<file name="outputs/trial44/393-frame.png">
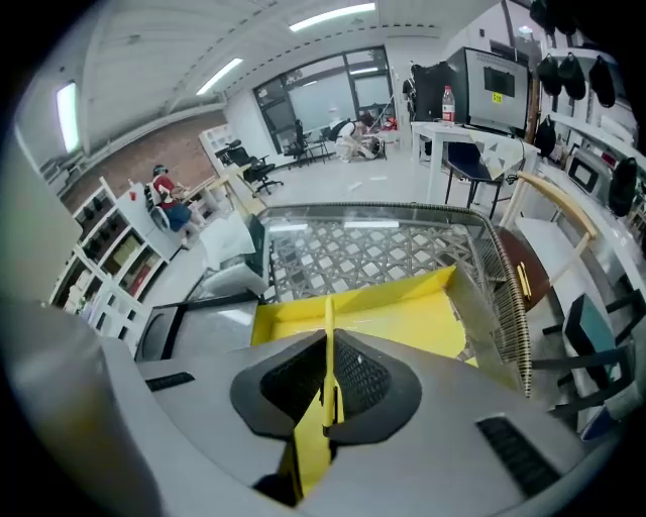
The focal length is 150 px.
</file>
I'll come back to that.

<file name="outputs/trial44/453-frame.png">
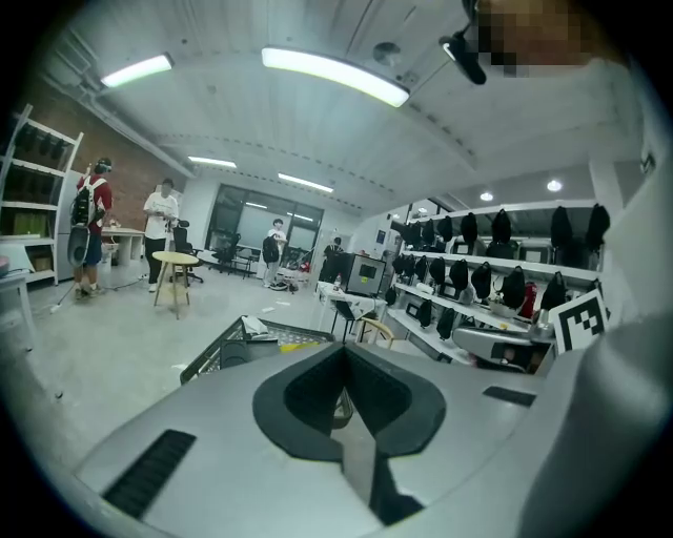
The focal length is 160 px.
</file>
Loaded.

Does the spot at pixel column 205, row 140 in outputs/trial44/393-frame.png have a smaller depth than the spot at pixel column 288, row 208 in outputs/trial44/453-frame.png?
yes
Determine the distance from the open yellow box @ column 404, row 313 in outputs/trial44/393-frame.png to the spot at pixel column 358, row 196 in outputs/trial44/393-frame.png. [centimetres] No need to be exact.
around 176 centimeters
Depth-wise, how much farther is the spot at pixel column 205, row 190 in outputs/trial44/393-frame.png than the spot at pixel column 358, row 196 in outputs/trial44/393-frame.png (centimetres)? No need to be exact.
around 110 centimeters
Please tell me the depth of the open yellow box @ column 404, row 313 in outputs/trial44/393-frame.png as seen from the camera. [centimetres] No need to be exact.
around 17 centimeters
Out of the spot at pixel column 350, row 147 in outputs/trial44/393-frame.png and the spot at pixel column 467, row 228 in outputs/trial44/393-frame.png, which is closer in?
the spot at pixel column 467, row 228 in outputs/trial44/393-frame.png
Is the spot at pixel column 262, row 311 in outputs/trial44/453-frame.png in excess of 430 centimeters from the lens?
no
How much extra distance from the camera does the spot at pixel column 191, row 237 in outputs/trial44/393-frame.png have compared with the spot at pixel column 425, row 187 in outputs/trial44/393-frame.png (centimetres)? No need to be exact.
around 90 centimeters
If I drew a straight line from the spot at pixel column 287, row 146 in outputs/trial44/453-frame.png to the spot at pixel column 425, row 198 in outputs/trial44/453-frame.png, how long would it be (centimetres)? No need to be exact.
around 298 centimeters
